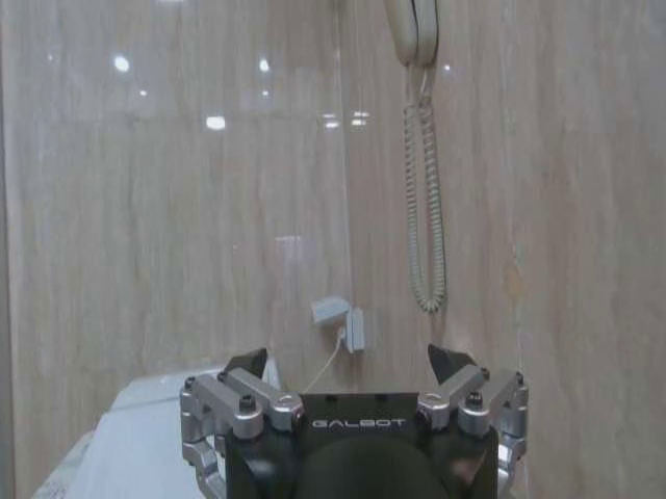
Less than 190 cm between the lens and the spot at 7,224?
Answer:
yes
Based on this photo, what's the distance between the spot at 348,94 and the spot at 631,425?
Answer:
around 97.1 cm
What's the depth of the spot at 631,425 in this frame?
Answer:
around 24.9 cm
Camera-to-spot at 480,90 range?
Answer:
around 41.0 cm
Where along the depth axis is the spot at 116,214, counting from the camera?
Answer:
around 100.3 cm
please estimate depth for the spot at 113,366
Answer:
around 95.6 cm
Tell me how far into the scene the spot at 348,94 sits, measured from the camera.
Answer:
around 106.8 cm
